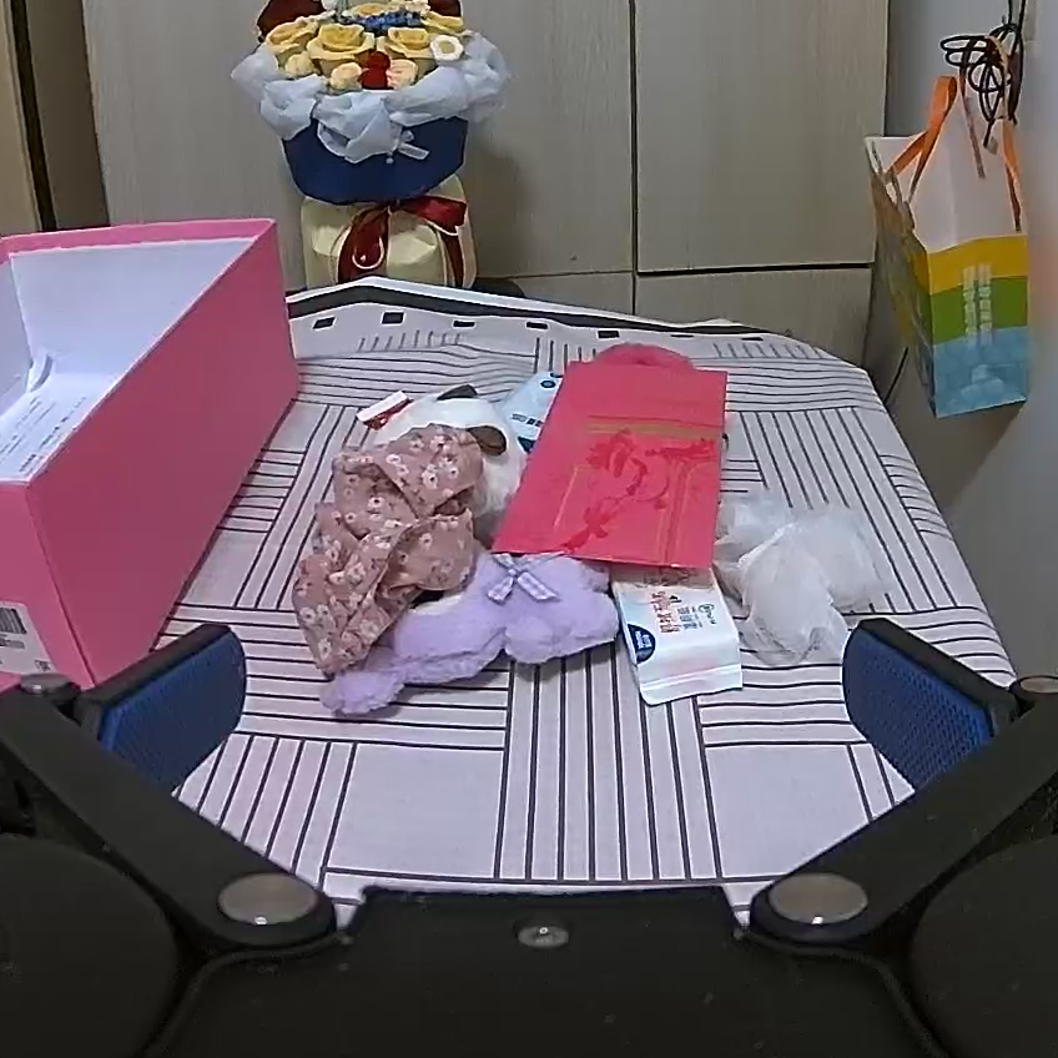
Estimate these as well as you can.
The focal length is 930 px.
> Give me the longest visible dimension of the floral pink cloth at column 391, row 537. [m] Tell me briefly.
Best guess, 0.100 metres.
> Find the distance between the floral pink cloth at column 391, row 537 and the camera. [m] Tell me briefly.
0.337 metres from the camera.
